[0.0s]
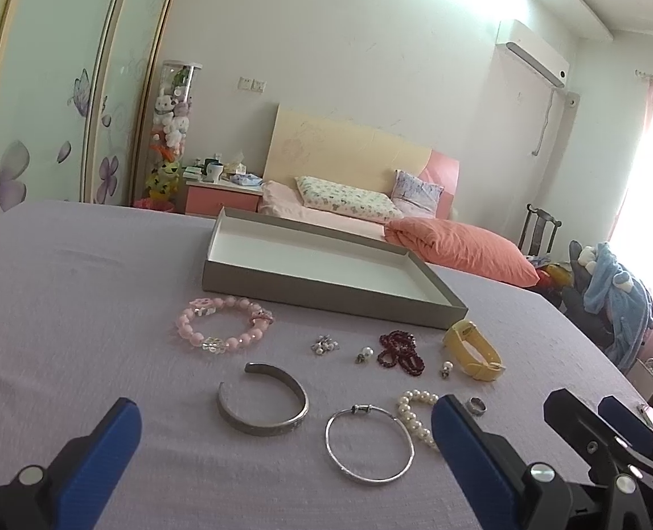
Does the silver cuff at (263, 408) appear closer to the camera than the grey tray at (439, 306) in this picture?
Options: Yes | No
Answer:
Yes
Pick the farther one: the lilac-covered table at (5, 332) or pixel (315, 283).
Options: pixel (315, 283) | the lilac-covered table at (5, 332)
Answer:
pixel (315, 283)
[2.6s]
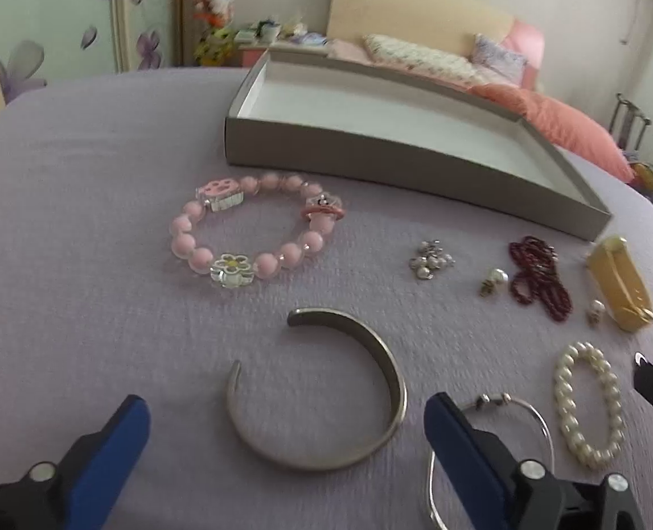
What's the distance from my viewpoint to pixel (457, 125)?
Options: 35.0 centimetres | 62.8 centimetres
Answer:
35.0 centimetres
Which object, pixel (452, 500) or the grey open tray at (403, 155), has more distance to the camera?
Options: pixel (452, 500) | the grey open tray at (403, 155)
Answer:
the grey open tray at (403, 155)
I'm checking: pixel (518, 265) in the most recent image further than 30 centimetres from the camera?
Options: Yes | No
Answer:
No
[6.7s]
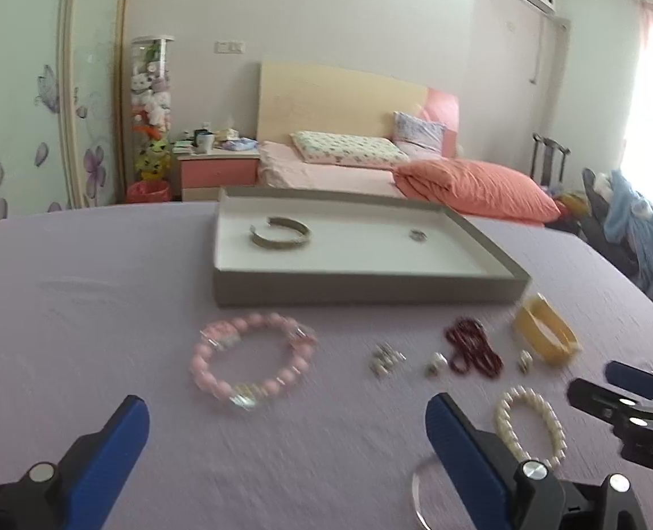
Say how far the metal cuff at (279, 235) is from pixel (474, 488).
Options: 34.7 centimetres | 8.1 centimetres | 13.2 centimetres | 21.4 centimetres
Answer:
34.7 centimetres
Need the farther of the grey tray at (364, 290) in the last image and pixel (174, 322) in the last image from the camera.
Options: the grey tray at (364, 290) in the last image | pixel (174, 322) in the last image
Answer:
the grey tray at (364, 290) in the last image
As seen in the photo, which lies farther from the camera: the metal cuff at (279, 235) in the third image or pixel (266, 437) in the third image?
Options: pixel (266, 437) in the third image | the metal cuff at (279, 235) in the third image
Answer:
the metal cuff at (279, 235) in the third image
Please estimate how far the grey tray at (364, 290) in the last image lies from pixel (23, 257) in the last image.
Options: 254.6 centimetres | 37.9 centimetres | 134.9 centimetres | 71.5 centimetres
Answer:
37.9 centimetres
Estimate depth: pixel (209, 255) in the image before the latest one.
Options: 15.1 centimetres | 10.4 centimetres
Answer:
15.1 centimetres
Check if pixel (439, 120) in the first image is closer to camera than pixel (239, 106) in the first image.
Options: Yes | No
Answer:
No
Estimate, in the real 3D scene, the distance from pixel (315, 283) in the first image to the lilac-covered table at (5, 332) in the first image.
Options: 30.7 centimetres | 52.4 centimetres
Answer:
30.7 centimetres
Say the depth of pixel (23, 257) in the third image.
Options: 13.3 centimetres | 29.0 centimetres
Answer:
29.0 centimetres
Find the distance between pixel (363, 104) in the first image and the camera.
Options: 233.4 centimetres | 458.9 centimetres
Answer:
233.4 centimetres
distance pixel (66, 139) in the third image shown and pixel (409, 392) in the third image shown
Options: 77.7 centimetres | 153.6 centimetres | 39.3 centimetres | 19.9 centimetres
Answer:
153.6 centimetres
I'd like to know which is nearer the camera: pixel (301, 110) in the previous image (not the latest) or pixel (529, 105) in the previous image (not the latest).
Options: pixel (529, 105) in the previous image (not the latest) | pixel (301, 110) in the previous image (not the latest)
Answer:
pixel (301, 110) in the previous image (not the latest)
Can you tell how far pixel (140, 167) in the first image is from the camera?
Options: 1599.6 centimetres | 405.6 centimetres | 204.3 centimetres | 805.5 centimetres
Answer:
204.3 centimetres
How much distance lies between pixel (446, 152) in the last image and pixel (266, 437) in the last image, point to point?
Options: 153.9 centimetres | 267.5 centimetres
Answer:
267.5 centimetres
